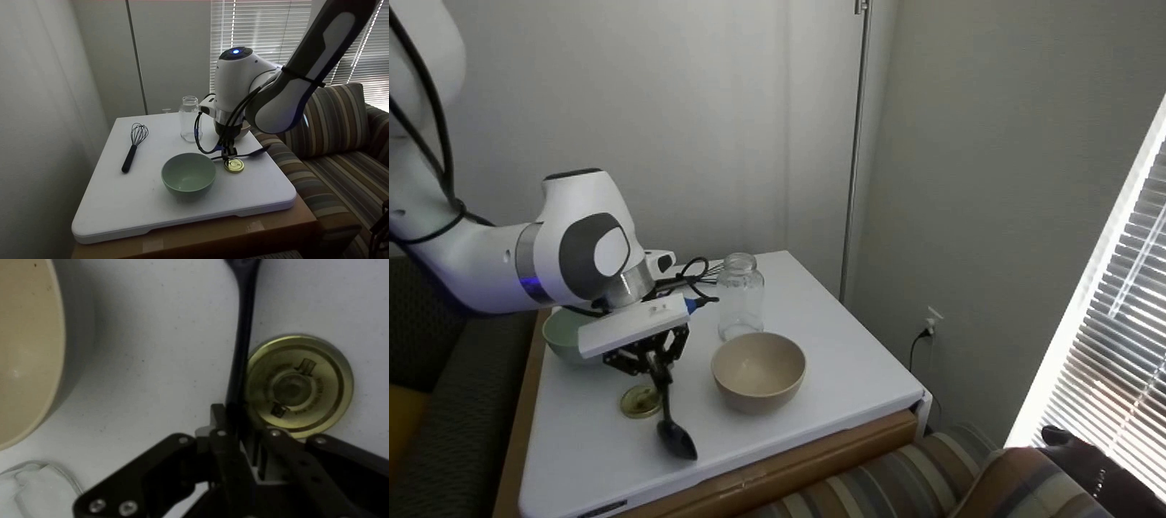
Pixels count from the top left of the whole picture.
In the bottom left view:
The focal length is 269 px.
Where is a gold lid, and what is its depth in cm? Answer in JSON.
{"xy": [321, 406], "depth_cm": 16.4}
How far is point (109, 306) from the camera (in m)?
0.183
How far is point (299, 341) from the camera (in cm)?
15.7
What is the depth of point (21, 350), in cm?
19.8
